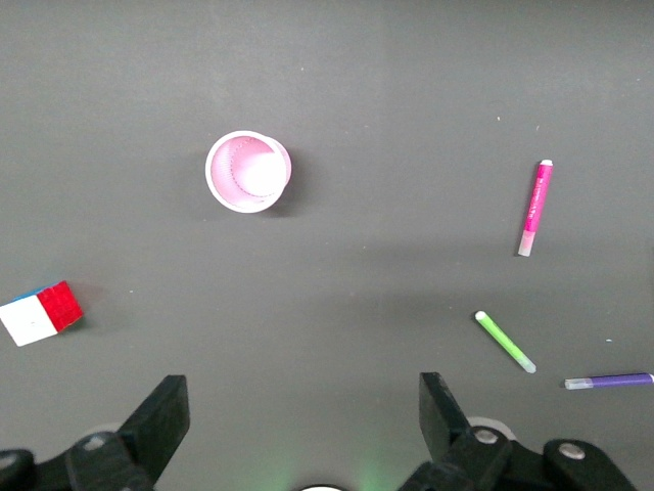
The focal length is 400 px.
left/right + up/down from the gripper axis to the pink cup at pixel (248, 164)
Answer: Move the gripper 10 centimetres left and 14 centimetres up.
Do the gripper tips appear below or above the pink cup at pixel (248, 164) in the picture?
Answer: The gripper tips appear below the pink cup at pixel (248, 164) in the picture.
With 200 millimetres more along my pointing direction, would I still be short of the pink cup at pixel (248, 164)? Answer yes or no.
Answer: Yes.
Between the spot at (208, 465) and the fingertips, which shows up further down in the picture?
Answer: The spot at (208, 465) is further down in the picture.
